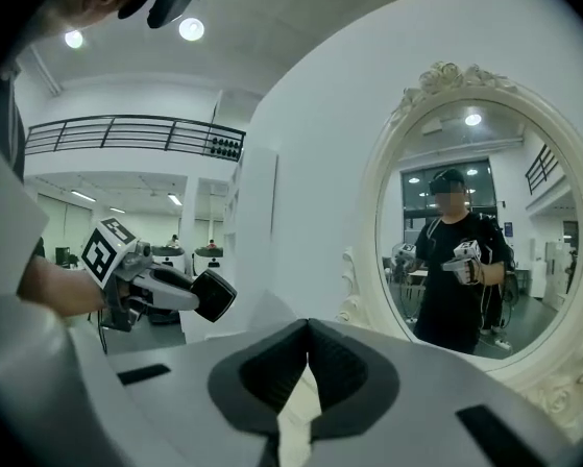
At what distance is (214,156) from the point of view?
309.0 centimetres

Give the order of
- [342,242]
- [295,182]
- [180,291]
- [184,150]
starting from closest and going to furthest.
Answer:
[180,291], [342,242], [295,182], [184,150]

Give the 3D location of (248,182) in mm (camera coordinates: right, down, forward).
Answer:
(-301, -353, 1075)

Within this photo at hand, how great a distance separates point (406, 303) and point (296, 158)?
35.13 inches

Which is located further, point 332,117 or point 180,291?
point 332,117

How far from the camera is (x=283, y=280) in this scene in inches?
35.24

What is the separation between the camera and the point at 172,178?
2.804 metres

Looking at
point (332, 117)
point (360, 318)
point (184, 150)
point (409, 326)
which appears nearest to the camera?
point (409, 326)

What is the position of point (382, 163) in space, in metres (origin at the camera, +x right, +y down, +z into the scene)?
(0.219, -0.178, 0.335)

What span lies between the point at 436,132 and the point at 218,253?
2491mm

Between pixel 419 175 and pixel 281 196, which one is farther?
pixel 281 196

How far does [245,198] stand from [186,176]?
2546 mm

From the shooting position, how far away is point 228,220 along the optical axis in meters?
1.512

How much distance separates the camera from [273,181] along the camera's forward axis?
1.165 metres

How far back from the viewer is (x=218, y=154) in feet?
10.264

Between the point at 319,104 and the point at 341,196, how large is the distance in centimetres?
60.9

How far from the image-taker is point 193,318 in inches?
33.03

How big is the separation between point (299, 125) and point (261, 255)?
2.967 ft

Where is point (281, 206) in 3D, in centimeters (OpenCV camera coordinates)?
(-6.9, -17.3, 102.2)

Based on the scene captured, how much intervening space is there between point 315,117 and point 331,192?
1.649ft

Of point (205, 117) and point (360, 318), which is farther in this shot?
point (205, 117)

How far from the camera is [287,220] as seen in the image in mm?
920

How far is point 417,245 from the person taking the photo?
0.290m
